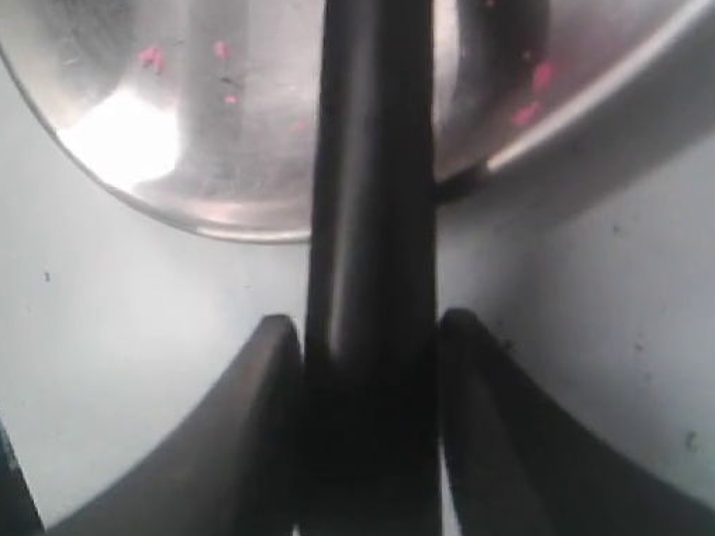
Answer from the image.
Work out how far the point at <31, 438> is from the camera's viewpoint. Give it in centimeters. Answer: Approximately 24.9 cm.
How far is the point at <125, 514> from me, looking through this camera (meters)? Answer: 0.077 m from the camera.
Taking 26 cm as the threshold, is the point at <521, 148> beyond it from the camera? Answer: no
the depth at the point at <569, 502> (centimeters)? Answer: I'd say 7.0 cm.
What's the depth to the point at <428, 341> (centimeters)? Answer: The depth is 10.3 cm.
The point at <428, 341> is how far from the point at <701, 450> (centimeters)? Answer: About 4.4 cm, straight-line.
